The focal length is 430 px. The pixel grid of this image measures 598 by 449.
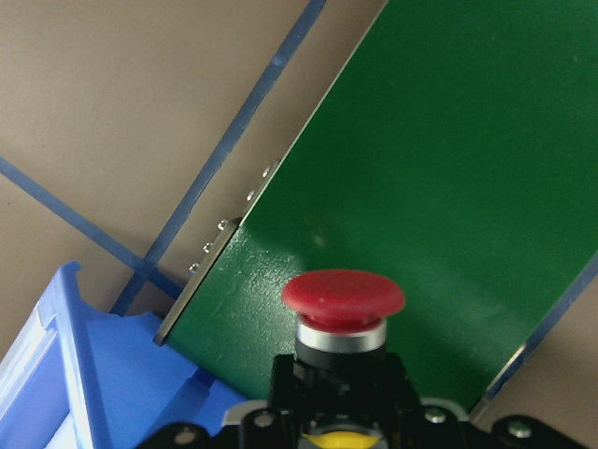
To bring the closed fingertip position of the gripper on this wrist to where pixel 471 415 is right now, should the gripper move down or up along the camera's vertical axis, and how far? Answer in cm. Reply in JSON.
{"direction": "down", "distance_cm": 3.9}

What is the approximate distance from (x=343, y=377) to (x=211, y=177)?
0.615ft

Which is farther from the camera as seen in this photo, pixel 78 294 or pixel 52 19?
pixel 52 19

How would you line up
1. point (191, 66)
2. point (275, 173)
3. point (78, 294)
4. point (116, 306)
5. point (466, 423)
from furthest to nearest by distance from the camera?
point (116, 306) > point (191, 66) > point (78, 294) > point (275, 173) > point (466, 423)

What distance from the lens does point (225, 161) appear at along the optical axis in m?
0.285

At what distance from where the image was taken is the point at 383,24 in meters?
0.199

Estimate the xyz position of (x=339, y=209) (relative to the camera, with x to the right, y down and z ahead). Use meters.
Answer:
(0.018, -0.007, 0.211)

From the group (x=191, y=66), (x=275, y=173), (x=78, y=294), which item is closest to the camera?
(x=275, y=173)

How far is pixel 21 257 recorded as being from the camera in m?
0.305

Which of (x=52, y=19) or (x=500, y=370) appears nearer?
(x=500, y=370)

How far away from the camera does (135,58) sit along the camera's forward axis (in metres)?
0.281

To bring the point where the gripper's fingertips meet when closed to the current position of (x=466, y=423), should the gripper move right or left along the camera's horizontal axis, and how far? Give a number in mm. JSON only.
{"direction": "right", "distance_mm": 32}

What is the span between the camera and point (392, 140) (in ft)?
0.675

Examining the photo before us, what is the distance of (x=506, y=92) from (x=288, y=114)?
0.427 ft

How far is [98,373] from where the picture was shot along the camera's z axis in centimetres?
20.8

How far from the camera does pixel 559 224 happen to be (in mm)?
203

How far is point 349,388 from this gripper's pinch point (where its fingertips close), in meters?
0.029

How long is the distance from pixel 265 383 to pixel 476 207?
13.9 cm

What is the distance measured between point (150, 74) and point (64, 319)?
6.28 inches

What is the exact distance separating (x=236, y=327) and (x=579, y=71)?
0.667 feet

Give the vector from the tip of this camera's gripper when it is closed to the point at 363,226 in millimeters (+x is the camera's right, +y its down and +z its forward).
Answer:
(18, -57, 52)

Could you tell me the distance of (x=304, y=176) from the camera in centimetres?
21.1

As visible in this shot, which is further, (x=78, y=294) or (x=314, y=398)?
(x=78, y=294)

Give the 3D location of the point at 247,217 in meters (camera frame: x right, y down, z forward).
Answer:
(-0.028, -0.003, 0.215)

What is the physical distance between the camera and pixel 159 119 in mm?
285

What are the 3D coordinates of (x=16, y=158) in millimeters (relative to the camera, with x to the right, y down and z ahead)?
(-198, -45, 297)

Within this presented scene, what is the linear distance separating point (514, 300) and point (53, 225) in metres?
0.293
